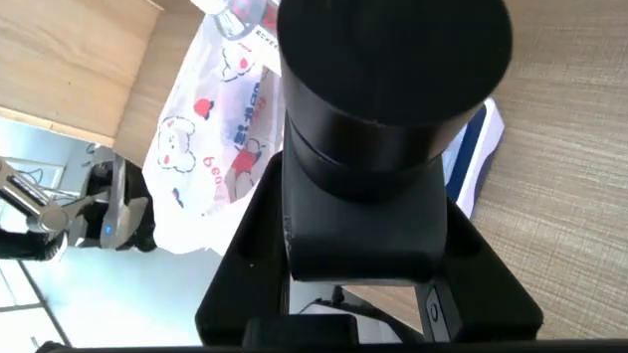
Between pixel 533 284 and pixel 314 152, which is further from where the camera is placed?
pixel 533 284

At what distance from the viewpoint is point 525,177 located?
28.0 cm

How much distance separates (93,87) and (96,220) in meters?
1.353

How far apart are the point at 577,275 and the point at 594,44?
18.9cm

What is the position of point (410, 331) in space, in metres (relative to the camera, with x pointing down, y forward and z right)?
(0.150, 0.312, 0.092)

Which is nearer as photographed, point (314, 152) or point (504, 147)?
point (314, 152)

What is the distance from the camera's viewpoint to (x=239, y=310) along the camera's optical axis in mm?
72

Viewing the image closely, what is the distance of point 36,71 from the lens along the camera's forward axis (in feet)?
1.984

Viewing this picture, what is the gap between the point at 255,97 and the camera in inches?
17.73

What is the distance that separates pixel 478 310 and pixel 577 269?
24.6 cm

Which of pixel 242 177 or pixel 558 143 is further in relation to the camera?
pixel 242 177

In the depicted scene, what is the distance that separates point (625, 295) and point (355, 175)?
284mm

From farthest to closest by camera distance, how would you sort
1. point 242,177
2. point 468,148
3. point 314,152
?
point 242,177 → point 468,148 → point 314,152

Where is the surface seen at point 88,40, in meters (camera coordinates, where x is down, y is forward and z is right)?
(-0.275, 0.650, -0.456)

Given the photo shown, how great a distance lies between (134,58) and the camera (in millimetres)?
716

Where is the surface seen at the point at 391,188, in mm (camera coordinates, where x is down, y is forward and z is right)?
(3, 71, 17)

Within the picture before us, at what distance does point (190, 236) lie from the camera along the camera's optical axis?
33.1 centimetres

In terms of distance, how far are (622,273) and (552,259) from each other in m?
0.041

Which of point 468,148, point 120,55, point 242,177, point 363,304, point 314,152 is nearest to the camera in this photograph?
point 314,152

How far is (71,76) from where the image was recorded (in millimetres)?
649

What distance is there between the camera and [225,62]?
435mm

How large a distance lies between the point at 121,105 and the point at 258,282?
80.0cm

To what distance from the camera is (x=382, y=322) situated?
1.067 ft
